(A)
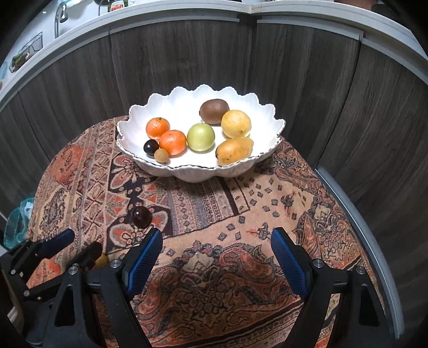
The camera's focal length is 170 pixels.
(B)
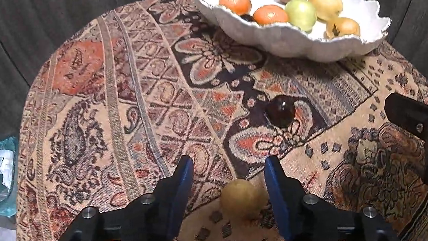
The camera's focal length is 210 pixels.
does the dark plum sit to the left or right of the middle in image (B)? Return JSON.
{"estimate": "right"}
